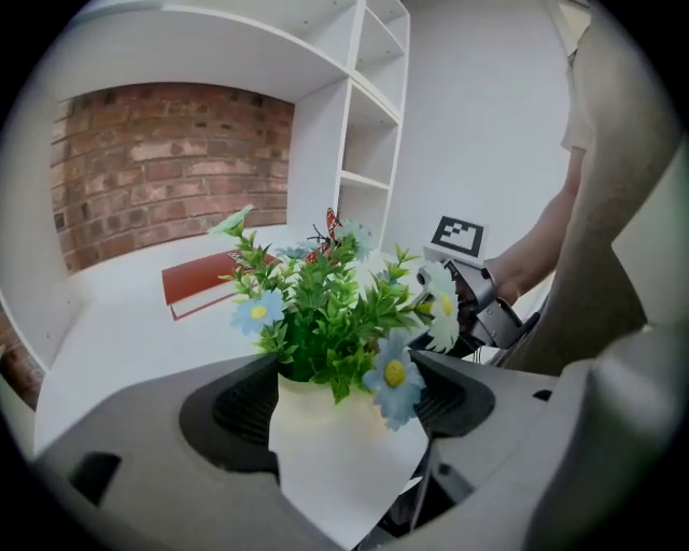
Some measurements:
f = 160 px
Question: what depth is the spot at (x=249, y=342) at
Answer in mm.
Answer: approximately 207 mm

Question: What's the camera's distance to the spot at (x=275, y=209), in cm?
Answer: approximately 57.6 cm

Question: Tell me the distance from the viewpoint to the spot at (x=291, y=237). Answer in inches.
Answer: approximately 22.1 in

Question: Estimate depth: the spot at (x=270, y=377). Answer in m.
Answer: approximately 0.070 m

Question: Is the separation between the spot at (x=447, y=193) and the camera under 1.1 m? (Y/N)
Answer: Y

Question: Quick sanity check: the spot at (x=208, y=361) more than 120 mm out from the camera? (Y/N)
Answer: Y

